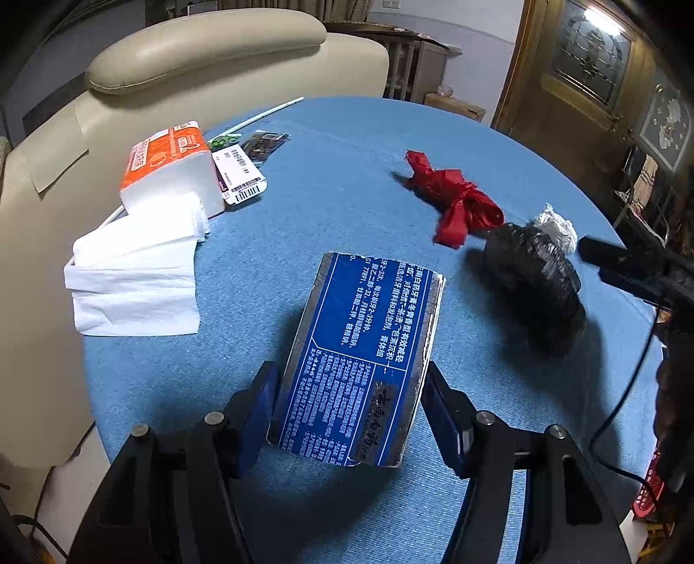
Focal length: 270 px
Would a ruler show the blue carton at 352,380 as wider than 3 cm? Yes.
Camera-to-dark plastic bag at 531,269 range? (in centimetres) 16.1 cm.
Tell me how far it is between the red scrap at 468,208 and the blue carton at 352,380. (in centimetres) 21.6 cm.
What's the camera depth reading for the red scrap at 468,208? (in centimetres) 23.5 cm.
